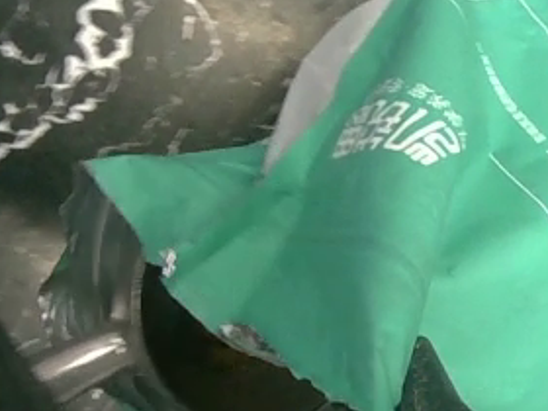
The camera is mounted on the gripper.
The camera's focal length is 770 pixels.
Point (539, 159) has a depth from the camera of 16 centimetres.
Of point (400, 378) and point (241, 89), the shallower in depth is point (400, 378).
A string stretched from point (539, 159) to point (169, 63) would measure 25 centimetres.
The distance from the camera to point (321, 8) is 38 centimetres.
The scene depth at point (192, 102) is 38 centimetres.
The estimated distance from point (321, 8) to point (241, 89) is 5 centimetres.
